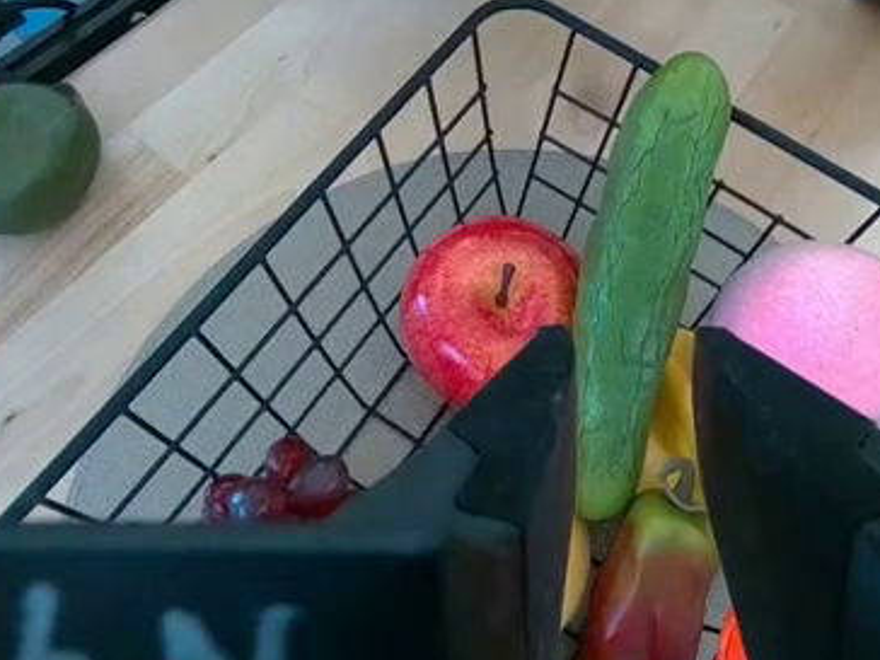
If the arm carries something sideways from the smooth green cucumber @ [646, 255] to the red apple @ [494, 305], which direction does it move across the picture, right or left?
Left
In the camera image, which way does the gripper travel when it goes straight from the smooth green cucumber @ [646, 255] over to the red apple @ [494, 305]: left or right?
Left
